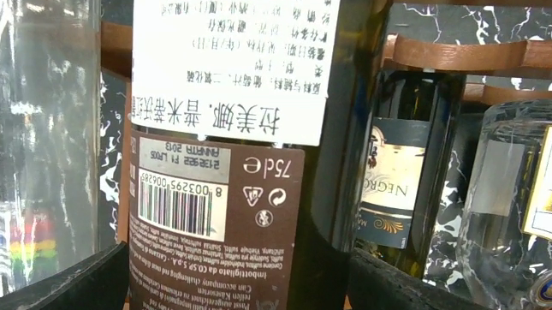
Counting only the direction the gripper points, the bottle at [542, 169] is ahead of the jaw tips by 11 cm.
The left-right offset of the bottle at [542, 169] with respect to the end effector is 22 cm to the right.
